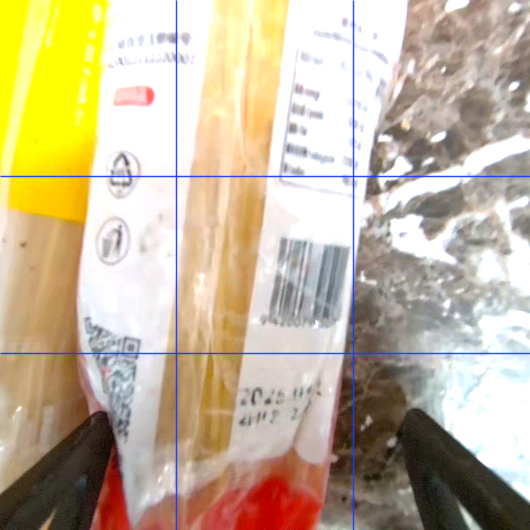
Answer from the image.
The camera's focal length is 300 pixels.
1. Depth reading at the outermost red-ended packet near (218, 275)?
0.068 metres
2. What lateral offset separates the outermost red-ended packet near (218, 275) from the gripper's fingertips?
left 0.008 metres
